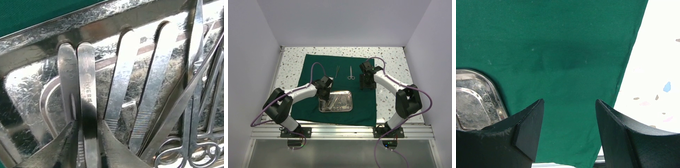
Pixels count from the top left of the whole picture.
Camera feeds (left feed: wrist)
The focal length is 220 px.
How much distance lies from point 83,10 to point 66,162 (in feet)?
0.257

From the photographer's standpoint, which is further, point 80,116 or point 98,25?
point 80,116

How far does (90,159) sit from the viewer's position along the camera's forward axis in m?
0.165

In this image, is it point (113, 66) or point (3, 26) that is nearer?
point (3, 26)

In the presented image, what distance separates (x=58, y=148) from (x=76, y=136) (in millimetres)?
27

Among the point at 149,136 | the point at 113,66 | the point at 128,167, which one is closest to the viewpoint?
the point at 128,167

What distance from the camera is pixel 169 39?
5.38 inches

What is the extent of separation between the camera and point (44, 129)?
151 mm

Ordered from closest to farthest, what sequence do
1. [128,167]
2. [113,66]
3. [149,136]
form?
[128,167] < [113,66] < [149,136]

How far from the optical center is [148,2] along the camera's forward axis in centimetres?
12.4

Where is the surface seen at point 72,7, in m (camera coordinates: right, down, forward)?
(-0.021, -0.041, 0.118)

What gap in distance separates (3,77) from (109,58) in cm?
6.4

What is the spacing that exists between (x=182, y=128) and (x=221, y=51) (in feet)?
0.204

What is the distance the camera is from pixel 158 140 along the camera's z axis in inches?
6.64

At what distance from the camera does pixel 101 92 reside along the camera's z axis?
0.146 metres

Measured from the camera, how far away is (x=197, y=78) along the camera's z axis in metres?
0.150

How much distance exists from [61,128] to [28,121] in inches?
0.88

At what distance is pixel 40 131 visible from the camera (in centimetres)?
15.1

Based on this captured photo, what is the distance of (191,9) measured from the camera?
13.1cm

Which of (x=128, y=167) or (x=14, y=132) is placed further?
(x=14, y=132)

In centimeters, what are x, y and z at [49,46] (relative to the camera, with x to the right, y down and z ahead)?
(-3.6, -2.1, 12.6)

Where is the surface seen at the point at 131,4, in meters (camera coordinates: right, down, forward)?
(0.010, -0.043, 0.123)
